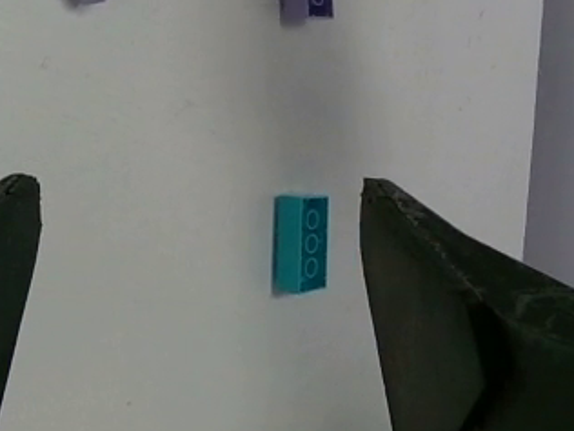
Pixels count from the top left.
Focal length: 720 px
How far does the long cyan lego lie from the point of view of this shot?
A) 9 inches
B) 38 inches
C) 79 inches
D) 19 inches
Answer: D
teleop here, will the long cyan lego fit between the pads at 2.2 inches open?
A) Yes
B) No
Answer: A
